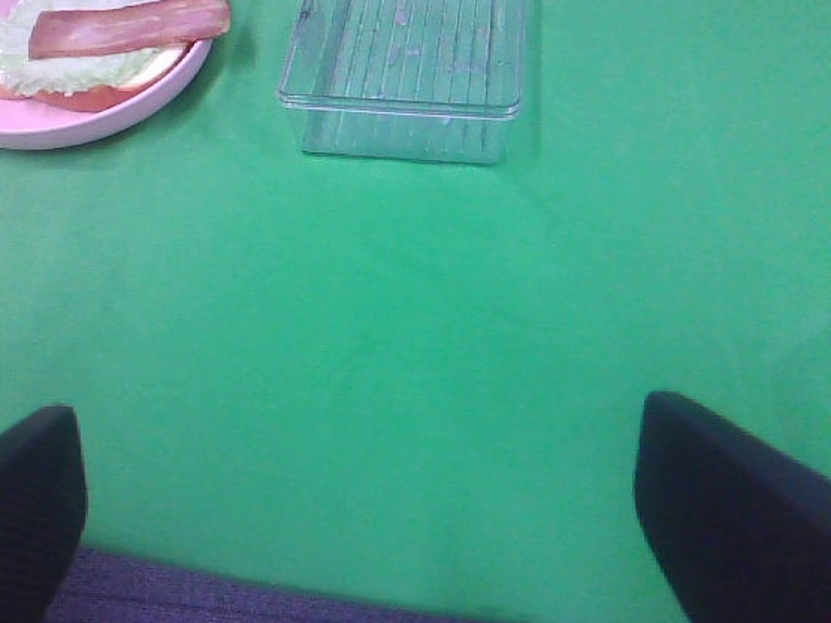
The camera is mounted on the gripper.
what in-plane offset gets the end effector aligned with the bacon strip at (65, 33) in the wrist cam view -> 16.0 cm left, 3.8 cm up
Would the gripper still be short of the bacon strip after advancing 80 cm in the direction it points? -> nope
